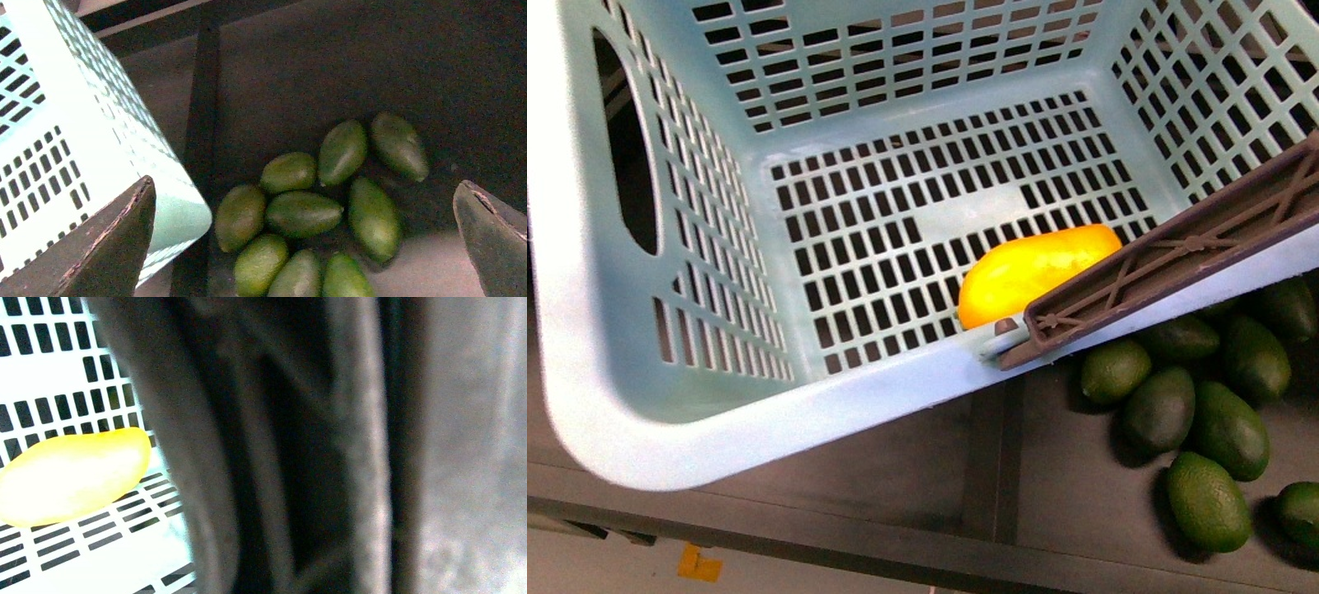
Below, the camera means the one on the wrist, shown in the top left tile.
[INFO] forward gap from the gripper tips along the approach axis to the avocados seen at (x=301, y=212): 251 mm
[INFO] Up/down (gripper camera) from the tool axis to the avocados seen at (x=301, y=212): down
